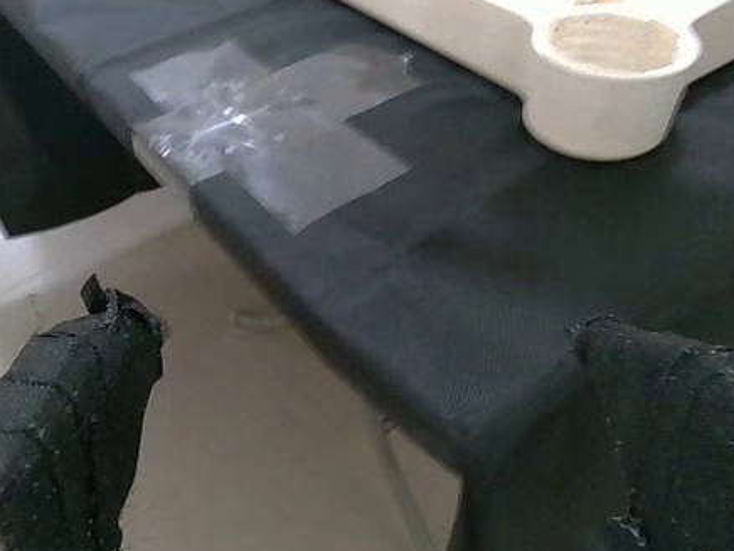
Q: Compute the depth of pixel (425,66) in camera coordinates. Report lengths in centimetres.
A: 30.7cm.
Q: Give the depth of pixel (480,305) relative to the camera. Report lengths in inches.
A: 8.0in.
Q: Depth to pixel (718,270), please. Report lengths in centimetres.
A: 21.3cm.
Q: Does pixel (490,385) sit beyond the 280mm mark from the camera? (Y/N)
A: N.
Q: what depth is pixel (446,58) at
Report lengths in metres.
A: 0.312m.
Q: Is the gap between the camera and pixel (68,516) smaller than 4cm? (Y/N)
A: N.
